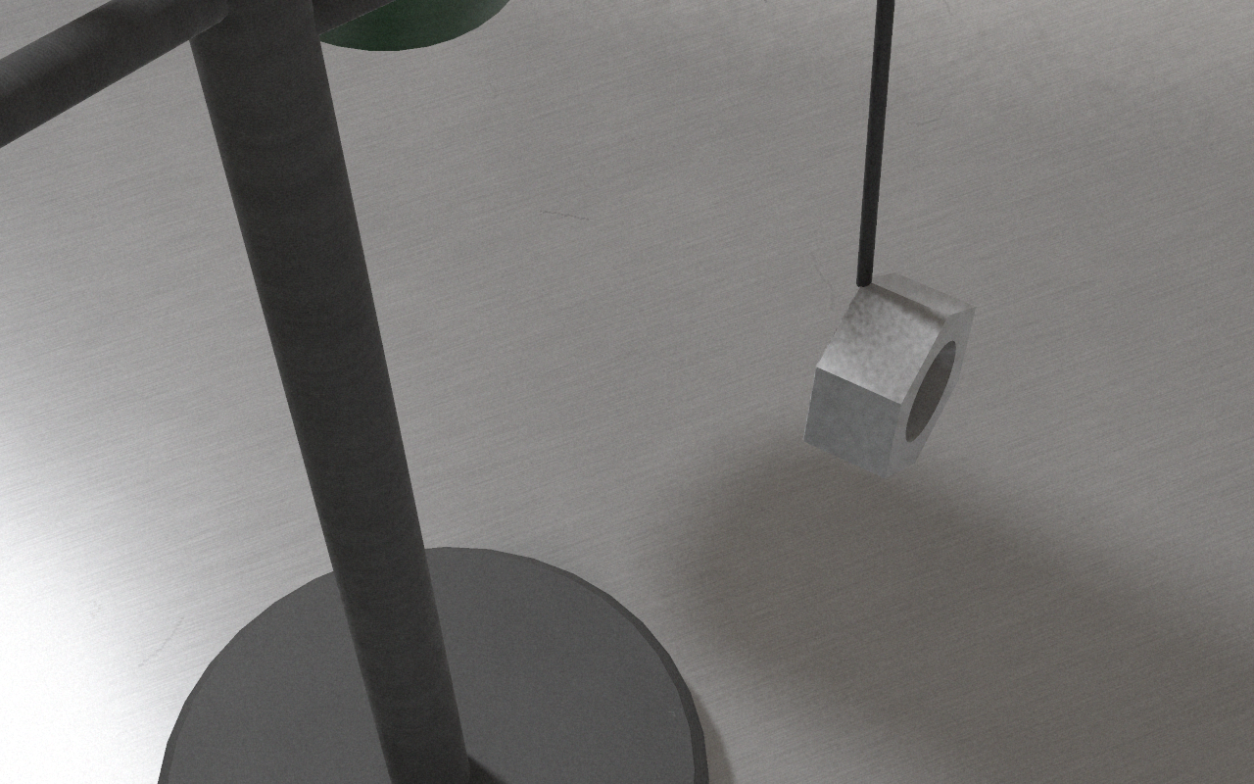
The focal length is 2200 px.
Is it the case that the nut at (888,373) is closer to the camera than the spot at (1025,159)? (yes/no)
Answer:
Yes.
Would you say the spot at (869,157) or the spot at (273,72) is farther from the camera? Reply in plain English.
Answer:
Ranking the spot at (869,157) and the spot at (273,72) by depth, the farther comes out as the spot at (869,157).
farther from camera: the spot at (361,189) than the spot at (875,199)? (yes/no)
Answer:
Yes.
Looking at this photo, is the spot at (257,234) or the spot at (504,762) farther from where the picture was taken? Reply in plain English.
Answer:
Of the two, the spot at (257,234) and the spot at (504,762), the farther is the spot at (504,762).
